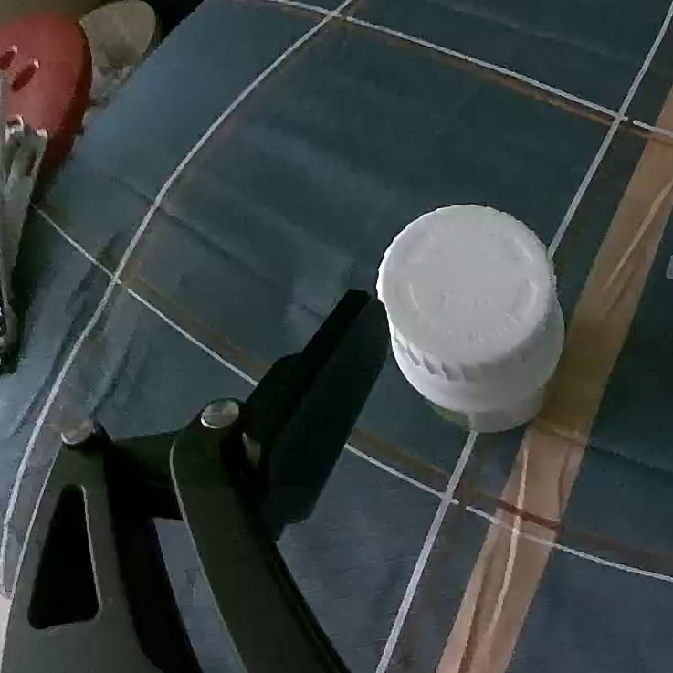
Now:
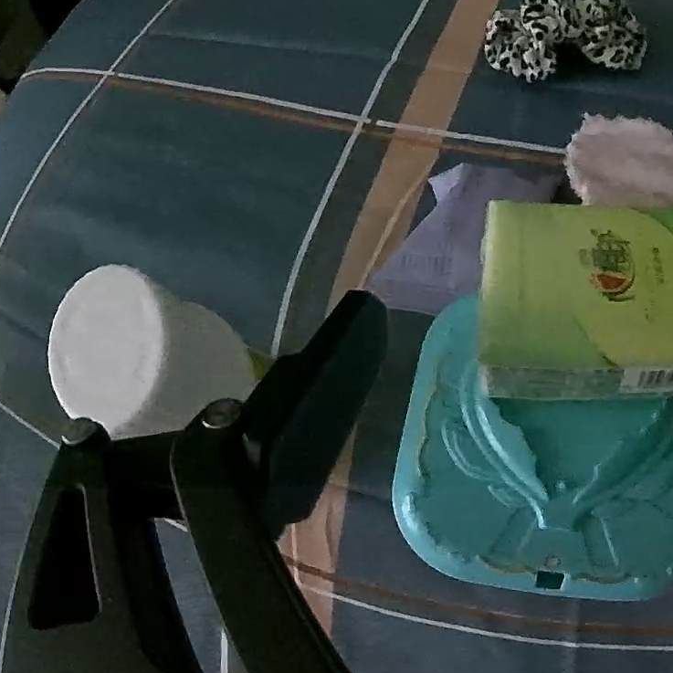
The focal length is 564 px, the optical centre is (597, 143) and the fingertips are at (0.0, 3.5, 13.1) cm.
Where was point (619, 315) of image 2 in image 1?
out of view
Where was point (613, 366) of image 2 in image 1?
out of view
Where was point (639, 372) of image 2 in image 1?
out of view
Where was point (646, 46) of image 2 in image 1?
out of view
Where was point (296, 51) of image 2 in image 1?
[544, 39]
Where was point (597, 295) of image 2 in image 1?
out of view
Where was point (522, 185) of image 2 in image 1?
out of view
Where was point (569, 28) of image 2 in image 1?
out of view
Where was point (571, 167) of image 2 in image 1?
out of view
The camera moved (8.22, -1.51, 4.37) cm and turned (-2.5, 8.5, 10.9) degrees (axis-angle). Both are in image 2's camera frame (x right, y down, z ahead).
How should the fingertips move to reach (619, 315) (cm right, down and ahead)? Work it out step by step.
Match in image 1: out of view, so can't triangulate
Estimated depth ≈ 11.7 cm
Right of the camera = (x - centre x) · depth / focal length = (619 - 597) · 11.7 / 564 = 0.5 cm
Down from the camera = (y - centre y) · depth / focal length = (315 - 143) · 11.7 / 564 = 3.6 cm
From the fingertips = (right, down, depth) - fingertips = (0.5, 3.6, 11.7) - (0.0, 3.5, 13.1) = (0.5, 0.1, -1.4) cm
Is that point where the fingertips would close? yes
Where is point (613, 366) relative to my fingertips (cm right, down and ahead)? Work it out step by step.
Match in image 1: out of view, so can't triangulate
Estimated depth ≈ 11.1 cm
Right of the camera ≈ 0.3 cm
Down from the camera ≈ 4.6 cm
From the fingertips = (right, down, depth) - fingertips = (0.3, 4.6, 11.1) - (0.0, 3.5, 13.1) = (0.3, 1.1, -2.0) cm
Is that point where the fingertips would close? yes
